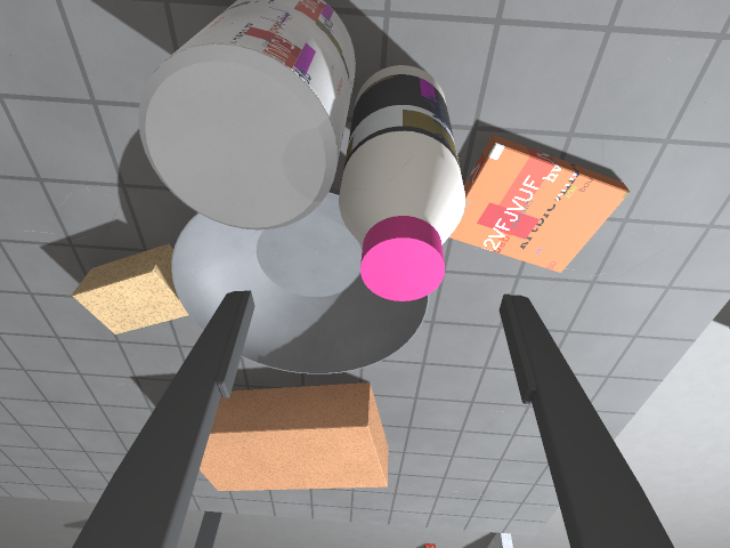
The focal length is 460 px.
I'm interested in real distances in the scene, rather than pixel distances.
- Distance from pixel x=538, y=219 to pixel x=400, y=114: 14.1 cm
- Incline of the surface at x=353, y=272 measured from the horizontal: 0 deg
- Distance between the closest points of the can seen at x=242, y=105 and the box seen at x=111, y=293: 13.0 cm
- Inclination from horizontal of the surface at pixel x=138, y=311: 0 deg
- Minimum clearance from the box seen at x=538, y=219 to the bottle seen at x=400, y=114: 3.0 cm
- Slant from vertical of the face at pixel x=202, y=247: 48 deg
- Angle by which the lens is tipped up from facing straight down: 42 deg
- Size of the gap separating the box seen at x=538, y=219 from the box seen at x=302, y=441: 19.4 cm
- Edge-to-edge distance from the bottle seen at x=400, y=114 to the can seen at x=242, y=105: 0.4 cm
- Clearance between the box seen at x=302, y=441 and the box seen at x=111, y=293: 12.8 cm
